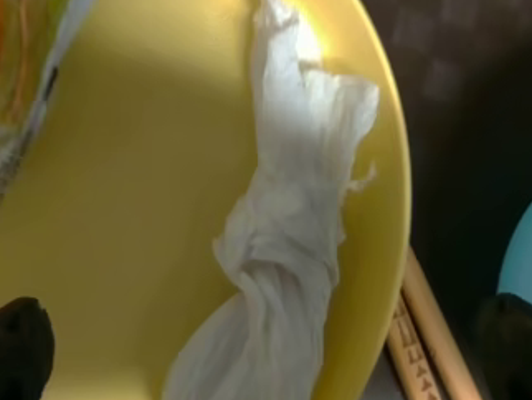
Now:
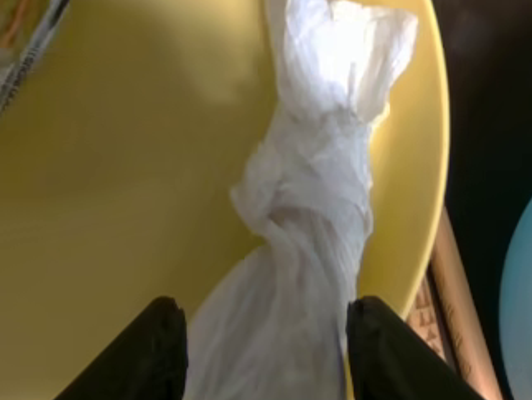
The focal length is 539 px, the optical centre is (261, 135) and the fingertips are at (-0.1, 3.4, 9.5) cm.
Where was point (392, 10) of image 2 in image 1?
[357, 80]
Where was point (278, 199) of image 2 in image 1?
[250, 252]
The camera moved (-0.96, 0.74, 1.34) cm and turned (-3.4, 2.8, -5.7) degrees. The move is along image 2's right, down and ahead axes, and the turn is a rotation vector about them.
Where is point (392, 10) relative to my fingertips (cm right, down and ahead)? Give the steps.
Match in image 1: (357, 80)
Lens distortion: small
Corrected for the turn = (357, 80) rotated by (3.4, -2.8, 5.7) degrees = (337, 57)
Disparity in x = 337 − 392 = -55 px
Pixels from centre = 337 − 261 = 76 px
Depth = (focal length × move right − pixels from centre × move ahead) ÷ disparity = (539 × (-0.96) − 76 × 1.34) ÷ (-55) = (-517.44 − 101.84) ÷ (-55) = -619.28 ÷ (-55) = 11.3 cm
Right of the camera = (x − centre x) × depth ÷ focal length = (392 − 261) × 11.3 ÷ 539 = 2.7 cm
Down from the camera = (y − centre y) × depth ÷ focal length = (10 − 135) × 11.3 ÷ 539 = -2.6 cm
Offset = (right, down, depth) − fingertips = (2.7, -2.6, 11.3) − (-0.1, 3.4, 9.5) = (2.8, -6.0, 1.8) cm
Between the fingers? no
